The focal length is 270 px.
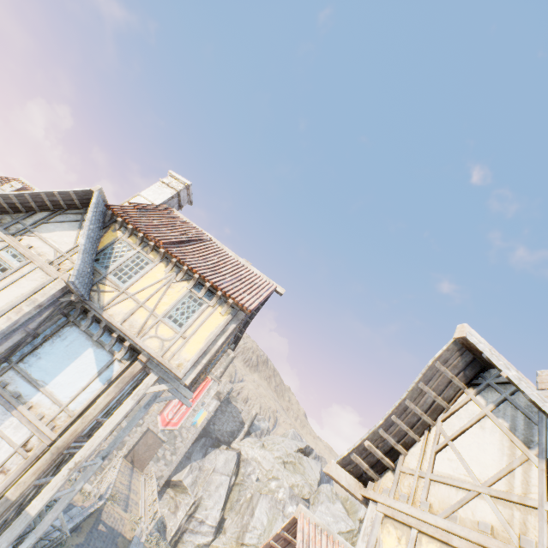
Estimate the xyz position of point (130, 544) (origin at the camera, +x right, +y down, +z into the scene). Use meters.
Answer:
(-8.37, 15.83, 15.96)

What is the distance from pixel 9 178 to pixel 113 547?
21.2m

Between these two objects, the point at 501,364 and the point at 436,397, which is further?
the point at 436,397

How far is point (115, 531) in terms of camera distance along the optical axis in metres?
17.3

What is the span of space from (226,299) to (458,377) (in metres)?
7.14

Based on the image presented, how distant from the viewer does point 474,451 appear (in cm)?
437

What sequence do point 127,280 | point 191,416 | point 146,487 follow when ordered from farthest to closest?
point 191,416
point 146,487
point 127,280

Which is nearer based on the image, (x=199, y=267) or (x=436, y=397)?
(x=436, y=397)

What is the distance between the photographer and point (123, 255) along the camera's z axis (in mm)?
9849

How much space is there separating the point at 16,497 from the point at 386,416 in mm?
8766

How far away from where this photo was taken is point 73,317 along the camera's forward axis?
8858mm

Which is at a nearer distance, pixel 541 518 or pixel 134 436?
pixel 541 518

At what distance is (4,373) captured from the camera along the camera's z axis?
306 inches

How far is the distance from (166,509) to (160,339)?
1462 inches

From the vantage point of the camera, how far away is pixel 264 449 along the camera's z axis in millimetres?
41001

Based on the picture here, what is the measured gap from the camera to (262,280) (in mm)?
12975

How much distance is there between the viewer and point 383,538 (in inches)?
180

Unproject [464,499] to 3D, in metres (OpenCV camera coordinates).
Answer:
(2.77, 3.29, 3.99)

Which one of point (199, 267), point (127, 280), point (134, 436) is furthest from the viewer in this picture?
point (134, 436)

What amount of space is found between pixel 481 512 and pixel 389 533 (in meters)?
1.61

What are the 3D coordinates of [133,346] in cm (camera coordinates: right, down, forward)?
(-460, 236, 895)

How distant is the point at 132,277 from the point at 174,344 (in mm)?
2849

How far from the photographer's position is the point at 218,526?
32.4m
